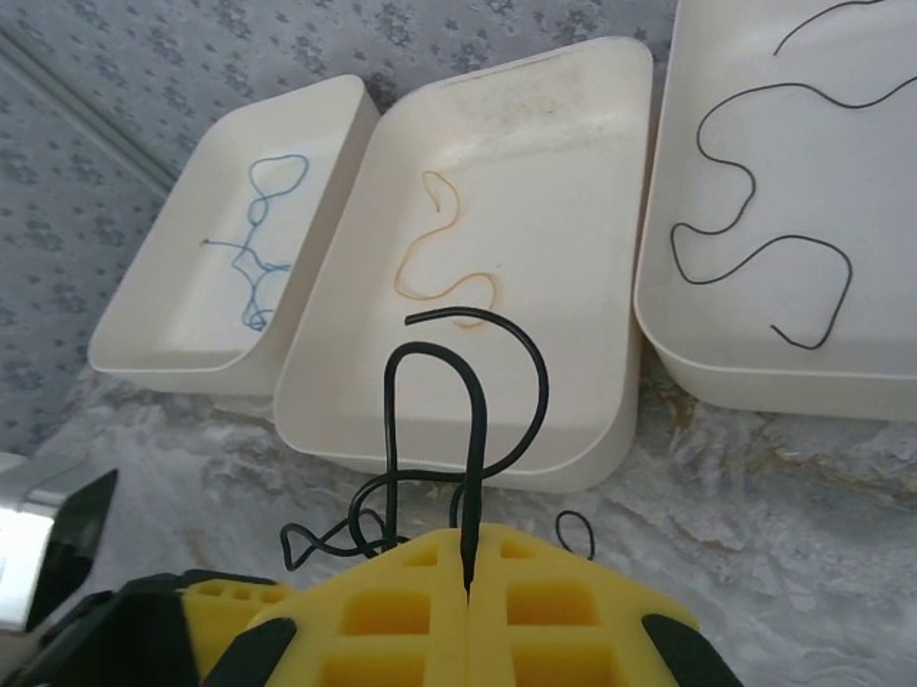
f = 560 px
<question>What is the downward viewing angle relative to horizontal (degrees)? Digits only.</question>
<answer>51</answer>
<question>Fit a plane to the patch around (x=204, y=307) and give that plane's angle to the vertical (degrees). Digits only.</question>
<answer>89</answer>
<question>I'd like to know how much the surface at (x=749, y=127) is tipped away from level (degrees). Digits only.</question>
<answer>2</answer>
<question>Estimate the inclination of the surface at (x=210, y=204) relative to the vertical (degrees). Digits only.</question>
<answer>6</answer>
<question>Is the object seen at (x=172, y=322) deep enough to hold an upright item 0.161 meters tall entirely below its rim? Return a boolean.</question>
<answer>False</answer>
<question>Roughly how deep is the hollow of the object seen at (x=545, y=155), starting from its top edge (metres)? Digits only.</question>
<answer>0.073</answer>
